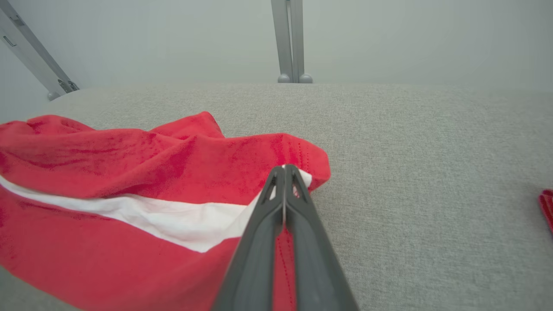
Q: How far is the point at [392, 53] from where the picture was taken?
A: The camera is 0.540 metres from the point at [392, 53].
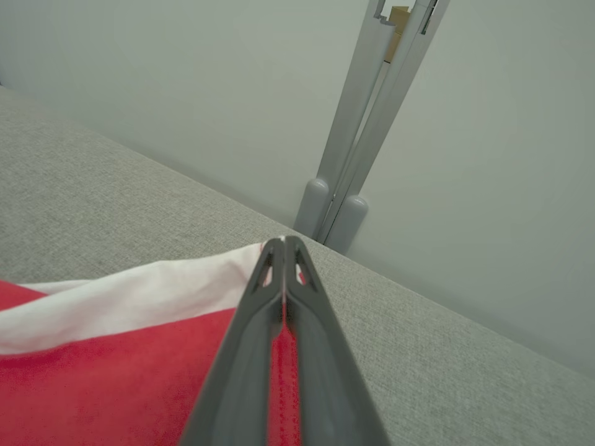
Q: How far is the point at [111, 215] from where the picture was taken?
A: The camera is 0.209 metres from the point at [111, 215].
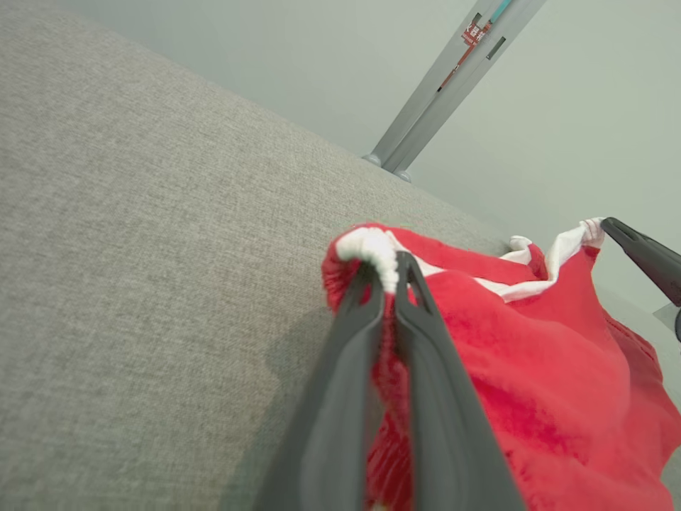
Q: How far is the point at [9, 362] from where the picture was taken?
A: The camera is 0.096 metres from the point at [9, 362].
